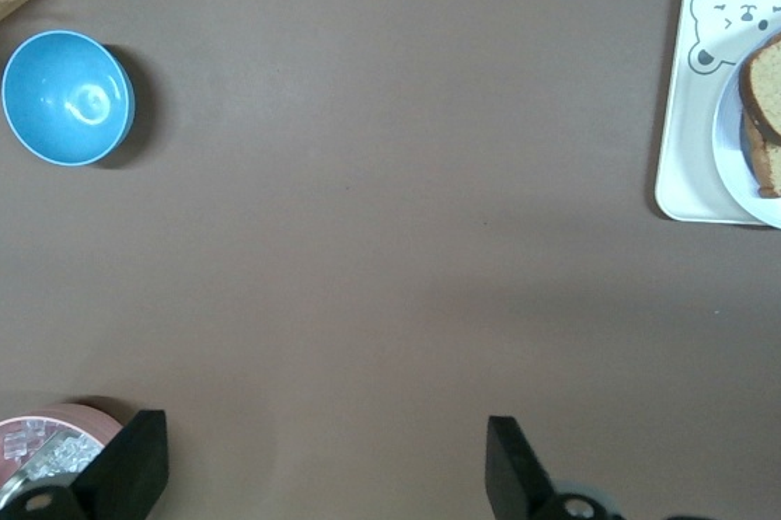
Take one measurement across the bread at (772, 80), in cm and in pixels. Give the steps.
Real size ≈ 9.8 cm
Edge pixels: (772, 37), (772, 142)
Size in pixels = 142 − 37 = 105 px
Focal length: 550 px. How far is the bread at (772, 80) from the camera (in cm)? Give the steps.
Distance = focal length × real size ÷ size in pixels = 550 × 9.8 ÷ 105 = 51.3 cm
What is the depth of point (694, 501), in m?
0.650
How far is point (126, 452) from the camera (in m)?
0.126
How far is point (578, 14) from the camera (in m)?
0.565
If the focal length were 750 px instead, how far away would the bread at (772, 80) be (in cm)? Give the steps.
Distance = focal length × real size ÷ size in pixels = 750 × 9.8 ÷ 105 = 70.0 cm
